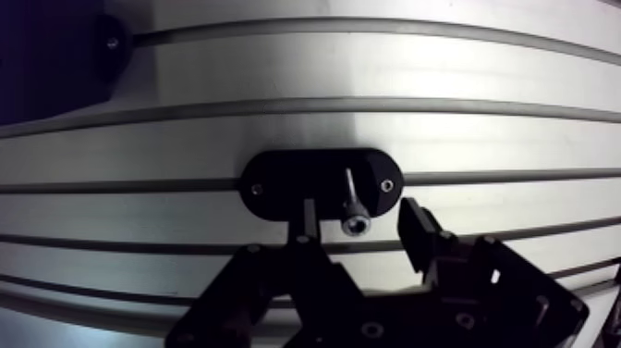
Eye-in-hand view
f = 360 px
is the silver bolt at pixel [353, 205] behind the black oval holder at pixel [276, 182] depth-wise
(Y/N) N
Given the slotted table at pixel [370, 66] and point [384, 286], return the one farther from the camera. Point [384, 286].
Is the gap between the camera and point [601, 154] smaller than 49 cm? (Y/N) Y
Is point [227, 249] further away from the camera than point [380, 193]? (Y/N) Y
Compute the depth of point [204, 90] in camera coordinates. Close to 21.2 cm.
Find the distance between point [35, 221] and the camera. I'd say 24.6 cm.
Taking 40 cm as the threshold, is point [166, 173] beyond it from the camera? (Y/N) N
Distance between the black oval holder at pixel [276, 182] and the silver bolt at pixel [353, 205] please I'd say 5.6 cm.
